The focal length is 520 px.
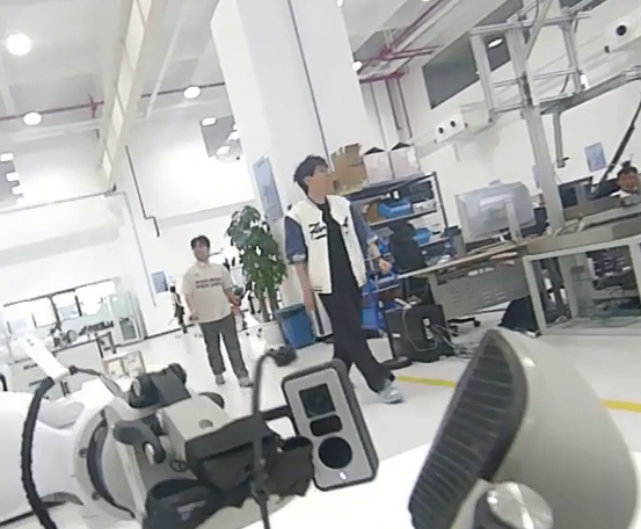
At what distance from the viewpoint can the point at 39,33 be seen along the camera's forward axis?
18.717 ft

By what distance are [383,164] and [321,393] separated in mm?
4711

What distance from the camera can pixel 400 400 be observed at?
130.47 inches

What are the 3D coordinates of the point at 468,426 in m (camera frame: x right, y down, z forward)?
(0.025, 0.030, 0.097)

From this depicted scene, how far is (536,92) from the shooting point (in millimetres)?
4698

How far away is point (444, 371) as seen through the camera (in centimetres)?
376.0

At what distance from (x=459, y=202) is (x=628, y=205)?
102.5 cm

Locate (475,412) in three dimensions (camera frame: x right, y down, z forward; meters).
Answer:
(0.026, 0.027, 0.098)

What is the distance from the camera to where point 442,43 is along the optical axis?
302.17 inches

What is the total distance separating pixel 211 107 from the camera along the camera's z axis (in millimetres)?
6763

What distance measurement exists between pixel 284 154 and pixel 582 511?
456.1cm

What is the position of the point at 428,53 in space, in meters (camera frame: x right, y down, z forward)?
(1.270, -2.688, 7.711)

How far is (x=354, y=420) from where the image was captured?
0.277 metres

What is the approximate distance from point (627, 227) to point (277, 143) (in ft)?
8.207

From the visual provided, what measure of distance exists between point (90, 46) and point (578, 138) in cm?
536.2

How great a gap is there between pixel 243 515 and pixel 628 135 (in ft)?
17.179

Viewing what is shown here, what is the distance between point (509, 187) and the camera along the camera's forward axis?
4.516m

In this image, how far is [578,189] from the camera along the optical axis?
4575 mm
